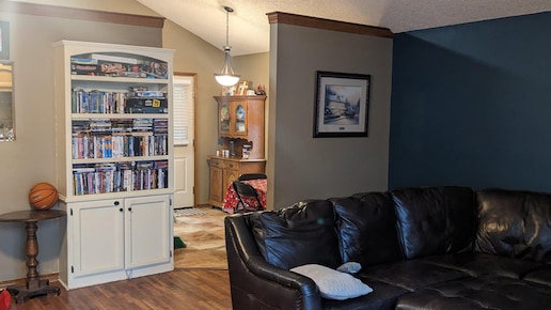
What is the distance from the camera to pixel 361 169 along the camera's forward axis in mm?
5615

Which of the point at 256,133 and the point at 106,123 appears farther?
the point at 256,133

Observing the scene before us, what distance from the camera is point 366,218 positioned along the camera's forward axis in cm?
400

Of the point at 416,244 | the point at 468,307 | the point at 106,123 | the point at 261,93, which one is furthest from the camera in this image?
the point at 261,93

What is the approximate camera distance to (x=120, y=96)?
5002mm

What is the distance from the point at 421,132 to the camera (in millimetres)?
5460

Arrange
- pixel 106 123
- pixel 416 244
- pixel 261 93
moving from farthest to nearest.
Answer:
pixel 261 93 → pixel 106 123 → pixel 416 244

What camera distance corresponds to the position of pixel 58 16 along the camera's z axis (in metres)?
4.92

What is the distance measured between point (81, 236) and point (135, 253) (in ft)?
1.72

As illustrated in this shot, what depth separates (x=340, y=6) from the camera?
5223mm

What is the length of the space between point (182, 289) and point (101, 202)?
1.05m

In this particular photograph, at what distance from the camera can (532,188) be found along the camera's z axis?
4547mm

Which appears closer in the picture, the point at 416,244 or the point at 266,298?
the point at 266,298

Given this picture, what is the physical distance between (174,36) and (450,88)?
179 inches

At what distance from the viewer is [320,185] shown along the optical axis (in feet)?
17.4

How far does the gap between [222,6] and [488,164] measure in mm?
3645

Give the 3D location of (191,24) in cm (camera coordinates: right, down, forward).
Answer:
(-122, -191, 792)

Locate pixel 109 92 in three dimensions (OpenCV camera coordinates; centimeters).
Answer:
(-152, -57, 498)

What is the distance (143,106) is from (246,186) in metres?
1.47

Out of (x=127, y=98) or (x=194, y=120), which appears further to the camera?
(x=194, y=120)

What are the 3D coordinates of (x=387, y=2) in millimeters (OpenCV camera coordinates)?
(1014, -1383, 4942)

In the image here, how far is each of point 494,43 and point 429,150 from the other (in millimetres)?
1187

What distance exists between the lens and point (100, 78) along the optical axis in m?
4.88
